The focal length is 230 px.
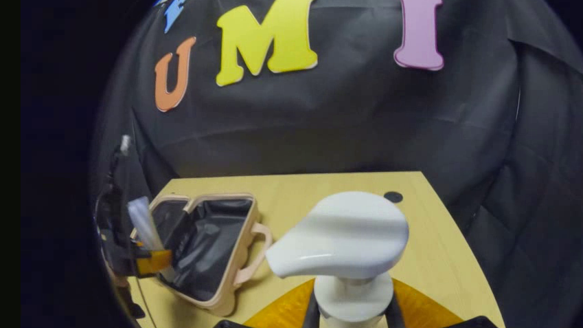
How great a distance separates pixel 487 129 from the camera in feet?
1.683

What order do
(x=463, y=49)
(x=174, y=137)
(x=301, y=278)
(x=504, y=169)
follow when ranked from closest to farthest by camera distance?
(x=301, y=278) < (x=463, y=49) < (x=504, y=169) < (x=174, y=137)

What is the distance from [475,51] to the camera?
0.415 m

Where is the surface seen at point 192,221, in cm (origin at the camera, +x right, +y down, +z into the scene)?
(-29.9, 17.3, 56.8)

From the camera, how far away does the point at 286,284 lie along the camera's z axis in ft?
1.160

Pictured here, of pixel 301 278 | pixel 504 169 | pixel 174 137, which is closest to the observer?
pixel 301 278

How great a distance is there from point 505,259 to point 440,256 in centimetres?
60.8

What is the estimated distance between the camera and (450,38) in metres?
0.416

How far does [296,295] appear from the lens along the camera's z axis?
11.1 cm

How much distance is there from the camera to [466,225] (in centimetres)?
72.9

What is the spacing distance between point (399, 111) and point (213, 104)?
0.611m

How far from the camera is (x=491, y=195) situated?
611 millimetres

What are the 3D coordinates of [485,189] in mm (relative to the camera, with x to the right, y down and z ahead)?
(777, 104, 618)

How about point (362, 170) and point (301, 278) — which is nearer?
point (301, 278)

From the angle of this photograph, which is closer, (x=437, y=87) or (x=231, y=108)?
(x=437, y=87)

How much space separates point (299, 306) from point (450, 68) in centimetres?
72.8

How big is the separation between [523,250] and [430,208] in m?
0.542

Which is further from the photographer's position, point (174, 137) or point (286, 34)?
point (174, 137)

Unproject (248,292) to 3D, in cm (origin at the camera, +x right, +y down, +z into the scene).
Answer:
(-10.2, 27.0, 34.6)

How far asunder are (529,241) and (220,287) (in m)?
0.985

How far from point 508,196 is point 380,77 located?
723 mm

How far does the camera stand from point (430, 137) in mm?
582

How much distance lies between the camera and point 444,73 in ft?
1.575
